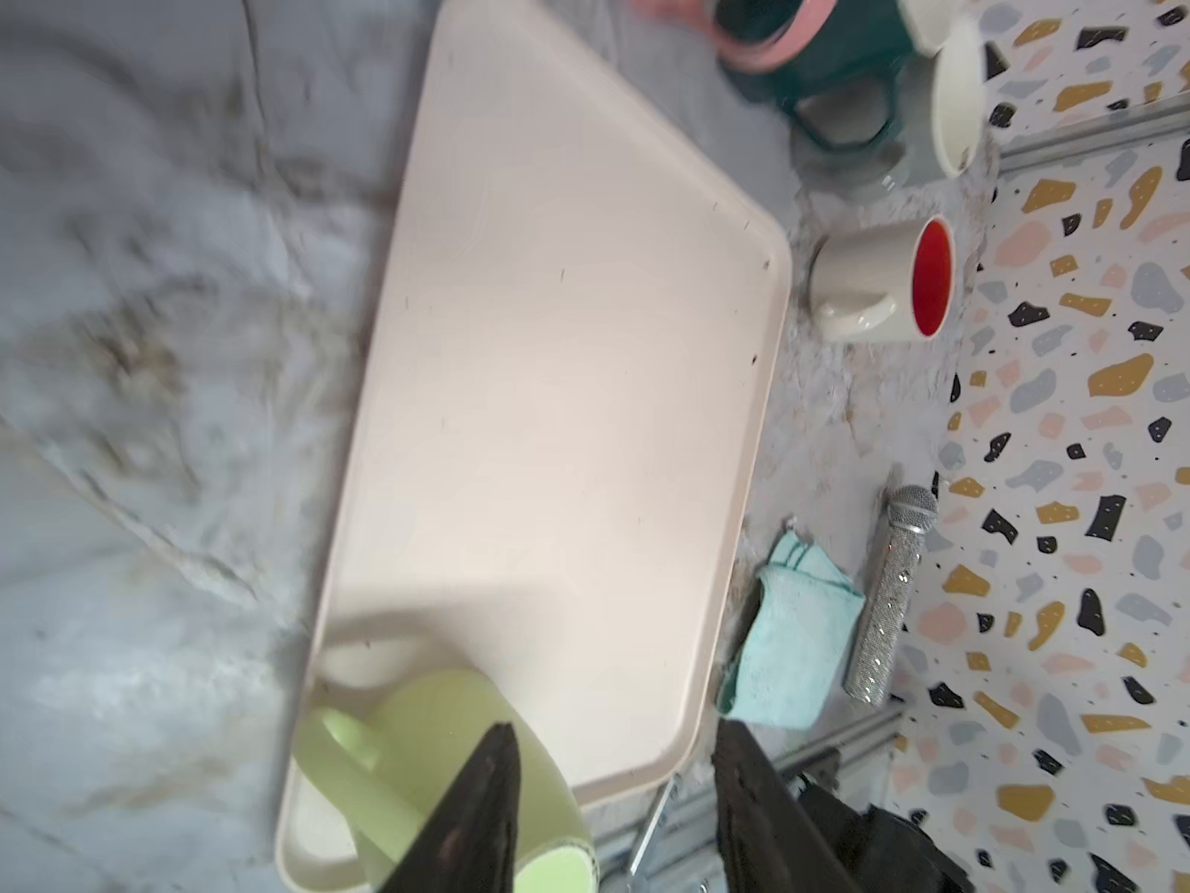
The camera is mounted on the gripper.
Applying a synthetic depth-of-field filter focused right near the lens, which would lose less detail, the white mug seen at (886, 271) or the pale green mug seen at (386, 764)?

the pale green mug

Which of the pale green mug seen at (386, 764) or the white mug seen at (886, 271) sits with a smaller gap to the image's lower border?

the pale green mug

Sweeping the gripper from the image's right edge toward its left edge, which object does it meet first, the white mug seen at (886, 271) or the pale green mug seen at (386, 764)?

the white mug

If you cut out the pale green mug seen at (386, 764) and the white mug seen at (886, 271) and pasted them in a row keeping their left-to-right order, which would be leftmost, the pale green mug seen at (386, 764) or the white mug seen at (886, 271)?

the pale green mug

A time-of-flight sensor at the camera times light round trips. Which gives the longer round trip: the pale green mug seen at (386, 764) or the white mug seen at (886, 271)?

the white mug

